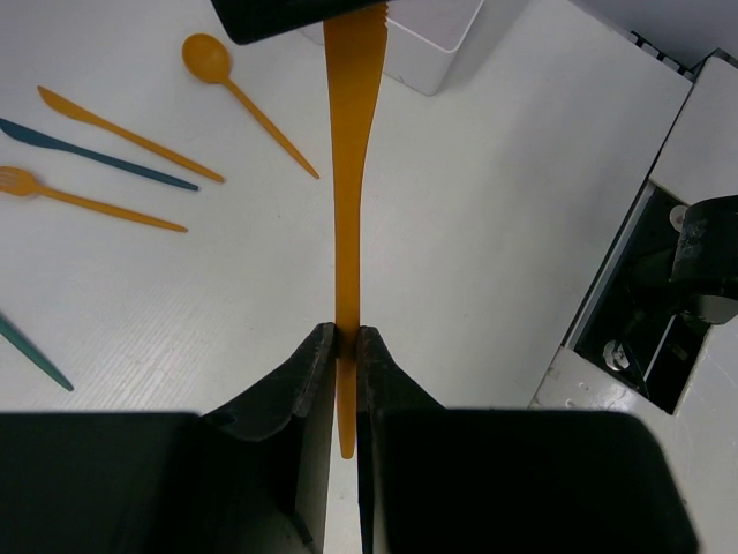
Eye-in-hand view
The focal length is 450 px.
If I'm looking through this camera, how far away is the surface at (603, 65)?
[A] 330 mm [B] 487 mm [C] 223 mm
B
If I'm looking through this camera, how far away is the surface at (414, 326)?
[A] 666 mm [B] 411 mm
B
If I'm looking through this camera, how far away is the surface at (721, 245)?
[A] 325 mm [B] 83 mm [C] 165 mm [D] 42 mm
A
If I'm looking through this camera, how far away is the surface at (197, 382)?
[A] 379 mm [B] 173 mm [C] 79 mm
A
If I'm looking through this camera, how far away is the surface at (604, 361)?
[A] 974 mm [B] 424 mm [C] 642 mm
B
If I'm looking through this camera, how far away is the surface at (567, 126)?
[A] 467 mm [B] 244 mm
A
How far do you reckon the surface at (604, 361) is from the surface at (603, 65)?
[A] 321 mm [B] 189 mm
A
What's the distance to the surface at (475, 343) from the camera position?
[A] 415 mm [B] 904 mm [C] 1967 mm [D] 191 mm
A
